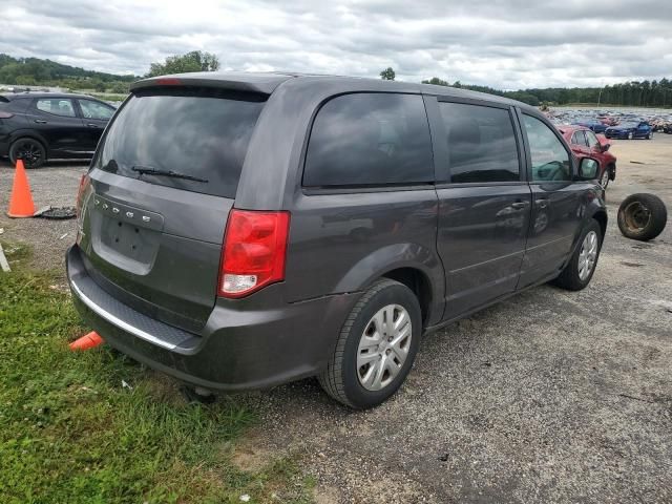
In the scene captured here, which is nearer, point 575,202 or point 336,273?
point 336,273

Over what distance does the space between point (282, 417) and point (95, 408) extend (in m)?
0.98

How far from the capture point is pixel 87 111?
1219cm

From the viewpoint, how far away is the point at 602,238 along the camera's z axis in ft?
18.2

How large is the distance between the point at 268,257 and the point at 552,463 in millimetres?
1719

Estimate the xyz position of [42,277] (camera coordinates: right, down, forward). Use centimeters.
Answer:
(-256, 22, 478)

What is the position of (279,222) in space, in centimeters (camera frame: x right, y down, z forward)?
(-24, -13, 234)

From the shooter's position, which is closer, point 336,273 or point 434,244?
point 336,273

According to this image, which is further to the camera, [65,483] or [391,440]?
[391,440]

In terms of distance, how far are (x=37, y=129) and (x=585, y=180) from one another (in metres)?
11.1

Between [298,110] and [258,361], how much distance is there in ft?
3.79

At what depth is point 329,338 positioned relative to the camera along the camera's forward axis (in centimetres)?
268

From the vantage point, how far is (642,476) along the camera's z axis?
2.62m

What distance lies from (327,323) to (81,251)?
168 centimetres

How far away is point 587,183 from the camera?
4.98 meters

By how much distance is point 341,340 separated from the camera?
2.74m

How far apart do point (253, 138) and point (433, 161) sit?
1.19m

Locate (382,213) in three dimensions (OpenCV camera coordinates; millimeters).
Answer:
(237, -194, 2771)

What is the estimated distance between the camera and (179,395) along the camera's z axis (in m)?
3.05

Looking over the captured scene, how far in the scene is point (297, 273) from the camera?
7.97ft

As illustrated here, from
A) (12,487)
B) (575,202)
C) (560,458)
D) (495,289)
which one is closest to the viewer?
(12,487)

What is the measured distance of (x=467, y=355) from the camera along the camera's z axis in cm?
382

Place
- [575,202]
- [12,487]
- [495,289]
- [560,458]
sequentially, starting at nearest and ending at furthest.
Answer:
[12,487]
[560,458]
[495,289]
[575,202]
